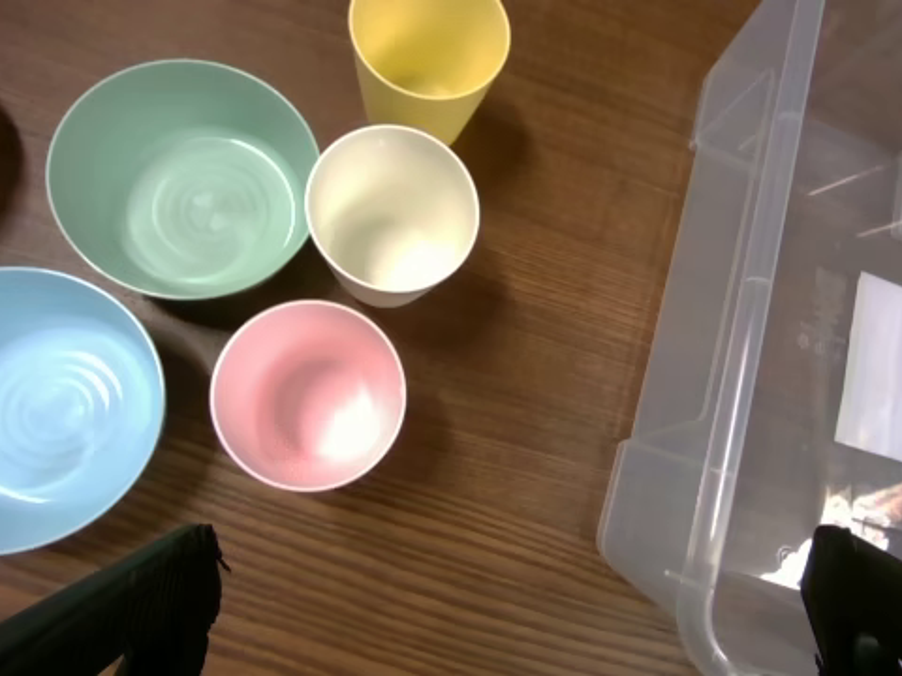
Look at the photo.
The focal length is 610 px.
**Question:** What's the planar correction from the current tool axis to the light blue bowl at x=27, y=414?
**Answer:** Left 235 mm and down 88 mm.

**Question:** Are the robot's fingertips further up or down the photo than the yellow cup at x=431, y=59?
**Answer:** Down.

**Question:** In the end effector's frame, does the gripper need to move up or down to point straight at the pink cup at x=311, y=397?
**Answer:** Down.

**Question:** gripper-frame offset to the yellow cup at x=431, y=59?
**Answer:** Left 50 mm, up 63 mm and forward 319 mm.

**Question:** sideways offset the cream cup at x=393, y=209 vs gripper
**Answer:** Left 68 mm.

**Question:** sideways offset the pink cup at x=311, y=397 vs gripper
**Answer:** Left 108 mm.

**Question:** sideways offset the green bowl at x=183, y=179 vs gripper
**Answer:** Left 180 mm.

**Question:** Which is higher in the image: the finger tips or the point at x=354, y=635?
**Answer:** The finger tips.

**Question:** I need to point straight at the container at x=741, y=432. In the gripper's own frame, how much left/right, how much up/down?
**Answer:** Right 87 mm and down 63 mm.

